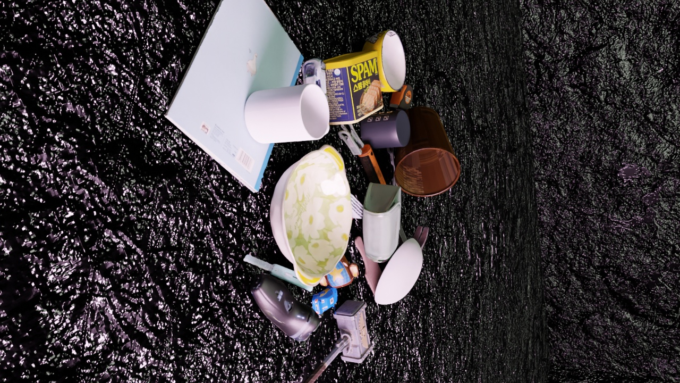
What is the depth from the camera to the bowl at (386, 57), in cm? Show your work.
Edge pixels: (375, 33), (401, 87)
True size across the view ~ 11.8 cm
Size in the image = sqrt((401 - 375)**2 + (87 - 33)**2) = 60 px
Focal length ~ 490 px
Depth = focal length * true size / size in the image = 490 * 11.8 / 60 = 96.4 cm
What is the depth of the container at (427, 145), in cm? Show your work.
Edge pixels: (425, 106), (425, 196)
True size across the view ~ 19.4 cm
Size in the image = 196 - 106 = 90 px
Depth = focal length * true size / size in the image = 490 * 19.4 / 90 = 105.6 cm
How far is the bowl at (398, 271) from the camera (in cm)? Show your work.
Edge pixels: (416, 240), (377, 304)
True size across the view ~ 14.9 cm
Size in the image = sqrt((416 - 377)**2 + (304 - 240)**2) = 75 px
Depth = focal length * true size / size in the image = 490 * 14.9 / 75 = 97.3 cm
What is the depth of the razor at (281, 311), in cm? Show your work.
Edge pixels: (253, 280), (311, 333)
True size across the view ~ 11.2 cm
Size in the image = sqrt((311 - 253)**2 + (333 - 280)**2) = 79 px
Depth = focal length * true size / size in the image = 490 * 11.2 / 79 = 69.5 cm
